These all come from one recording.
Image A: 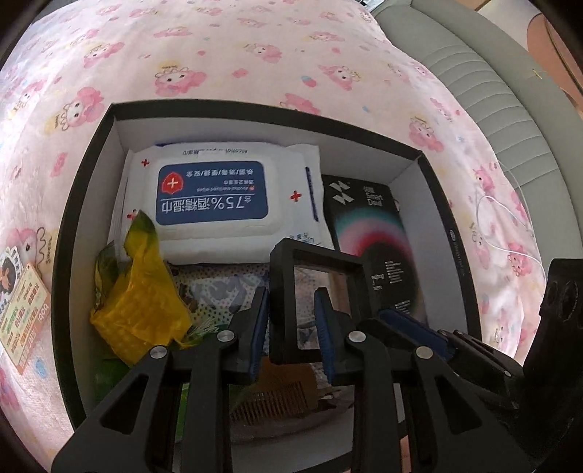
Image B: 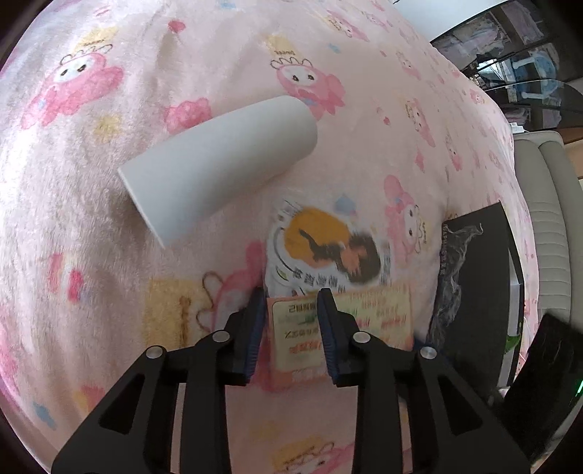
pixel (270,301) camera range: 11.8 cm.
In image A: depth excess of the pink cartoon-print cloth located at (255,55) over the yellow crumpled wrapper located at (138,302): 21.7 cm.
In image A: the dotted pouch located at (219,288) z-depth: 14.9 cm.
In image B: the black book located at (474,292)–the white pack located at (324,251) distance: 20.4 cm.
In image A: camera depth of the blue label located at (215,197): 13.9 cm.
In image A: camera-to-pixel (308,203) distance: 15.7 cm.
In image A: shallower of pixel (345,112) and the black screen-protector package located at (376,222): The black screen-protector package located at (376,222).
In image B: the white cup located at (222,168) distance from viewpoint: 8.9 cm.
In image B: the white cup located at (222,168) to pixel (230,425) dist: 14.0 cm.
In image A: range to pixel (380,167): 22.3 cm.
